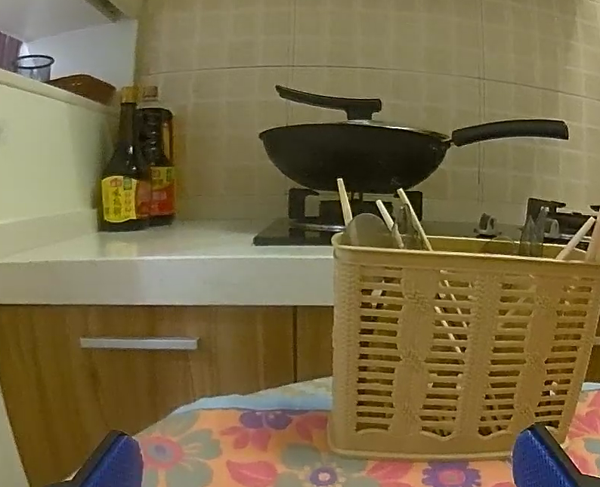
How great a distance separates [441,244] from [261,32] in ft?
2.88

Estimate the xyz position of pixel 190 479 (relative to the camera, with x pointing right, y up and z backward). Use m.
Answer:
(-0.073, -0.149, -0.265)

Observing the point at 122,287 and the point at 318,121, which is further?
the point at 318,121

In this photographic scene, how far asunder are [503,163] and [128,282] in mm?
912

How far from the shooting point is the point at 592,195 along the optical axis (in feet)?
3.41

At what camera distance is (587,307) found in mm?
268

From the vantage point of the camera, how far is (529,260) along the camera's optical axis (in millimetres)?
263

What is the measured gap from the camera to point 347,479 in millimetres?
270

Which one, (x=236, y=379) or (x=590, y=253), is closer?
(x=590, y=253)

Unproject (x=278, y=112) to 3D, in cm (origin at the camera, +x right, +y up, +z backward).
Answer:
(-5.1, 30.3, -104.5)

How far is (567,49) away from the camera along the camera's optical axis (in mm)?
1000

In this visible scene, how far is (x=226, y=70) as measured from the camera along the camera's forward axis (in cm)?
103.6

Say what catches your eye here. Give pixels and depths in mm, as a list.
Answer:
- tan slatted utensil basket [469,345]: 274 mm

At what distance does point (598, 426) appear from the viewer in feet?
1.01

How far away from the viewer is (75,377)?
0.51 metres

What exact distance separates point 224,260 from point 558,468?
1.361 feet

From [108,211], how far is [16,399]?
39.7cm

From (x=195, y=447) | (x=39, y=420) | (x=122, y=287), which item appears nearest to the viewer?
(x=195, y=447)
